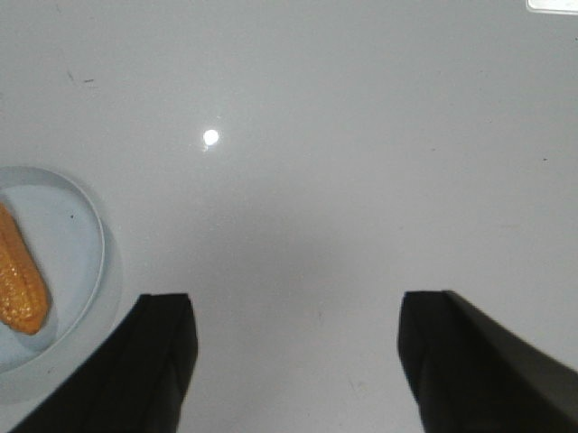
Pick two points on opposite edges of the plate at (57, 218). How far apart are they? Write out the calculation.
Real size: about 15.7 cm
Edges: (52, 171), (52, 346)
Apparent size = 346 - 171 = 175 px
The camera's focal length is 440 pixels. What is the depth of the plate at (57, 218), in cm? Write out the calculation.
Distance = focal length * real size / apparent size = 440 * 15.7 / 175 = 39.5 cm
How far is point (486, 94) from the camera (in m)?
0.44
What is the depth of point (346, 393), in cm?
34.9
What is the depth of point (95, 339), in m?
0.37
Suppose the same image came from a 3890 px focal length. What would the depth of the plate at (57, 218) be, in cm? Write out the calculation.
Distance = focal length * real size / apparent size = 3890 * 15.7 / 175 = 349.0 cm
